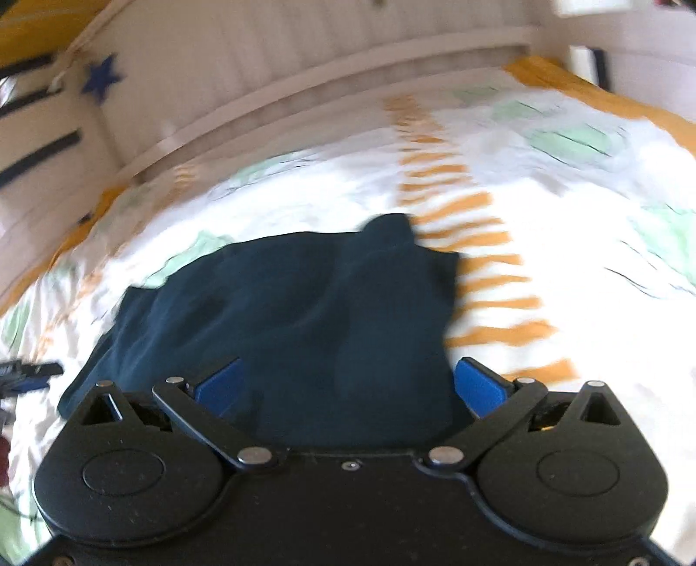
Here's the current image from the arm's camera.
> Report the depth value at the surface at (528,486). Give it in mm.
43mm
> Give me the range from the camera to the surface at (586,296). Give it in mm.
175mm
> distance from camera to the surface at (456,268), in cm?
23.9cm
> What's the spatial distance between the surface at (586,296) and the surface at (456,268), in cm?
10.2cm
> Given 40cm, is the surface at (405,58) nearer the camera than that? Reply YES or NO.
NO
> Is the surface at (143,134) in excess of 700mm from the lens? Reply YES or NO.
YES
